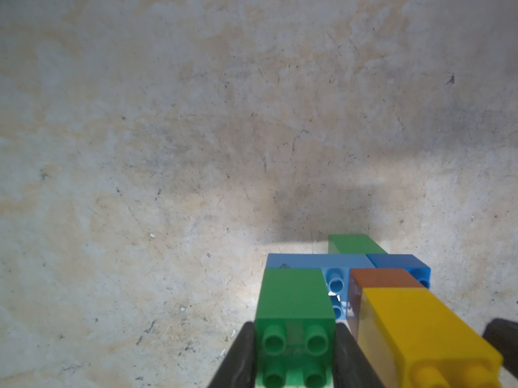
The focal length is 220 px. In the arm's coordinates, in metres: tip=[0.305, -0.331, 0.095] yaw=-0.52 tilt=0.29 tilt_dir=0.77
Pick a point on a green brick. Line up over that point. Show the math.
Green brick: at (294, 317)
Going straight down, the gripper lands at: (288, 328)
Offset right in the image: about 0.000 m
Offset up in the image: about 0.017 m
Image right, in the arm's axes = (cos(yaw), sin(yaw)) = (cos(-0.52), sin(-0.52)) = (0.868, -0.497)
Image up, in the arm's axes = (-sin(yaw), cos(yaw)) = (0.497, 0.868)
Move = offset right * image right + offset up * image up = 0.000 * (0.868, -0.497) + 0.017 * (0.497, 0.868) = (0.008, 0.015) m
Target = tip + move = (0.305, -0.331) + (0.008, 0.015) = (0.313, -0.316) m
Length of the move = sqrt(0.008^2 + 0.015^2) = 0.017 m
Lined up to begin with (within 0.02 m)? 0.017 < 0.02, so yes
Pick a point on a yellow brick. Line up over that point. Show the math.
Yellow brick: at (422, 349)
Going straight down, the gripper lands at: (288, 328)
Offset right in the image: about 0.038 m
Offset up in the image: about 0.014 m, ignoring height (the point only appears below the landing spot because of the viewpoint)
Image right, in the arm's axes = (cos(yaw), sin(yaw)) = (cos(-0.52), sin(-0.52)) = (0.868, -0.497)
Image up, in the arm's axes = (-sin(yaw), cos(yaw)) = (0.497, 0.868)
Move = offset right * image right + offset up * image up = 0.038 * (0.868, -0.497) + 0.014 * (0.497, 0.868) = (0.040, -0.007) m
Target = tip + move = (0.305, -0.331) + (0.040, -0.007) = (0.345, -0.338) m
Length of the move = sqrt(0.040^2 + (-0.007)^2) = 0.041 m
Lined up to begin with (within 0.02 m)? 0.041 >= 0.02, so no
